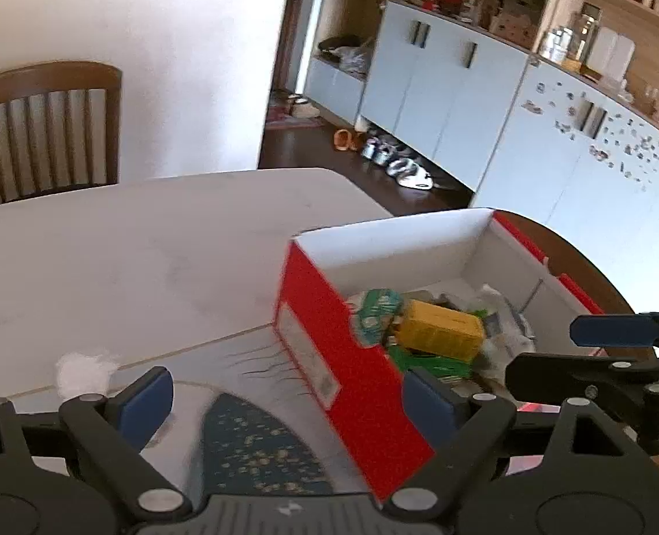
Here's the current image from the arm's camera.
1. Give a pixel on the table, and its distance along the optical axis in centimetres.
[73, 266], 40.5 centimeters
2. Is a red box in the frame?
yes
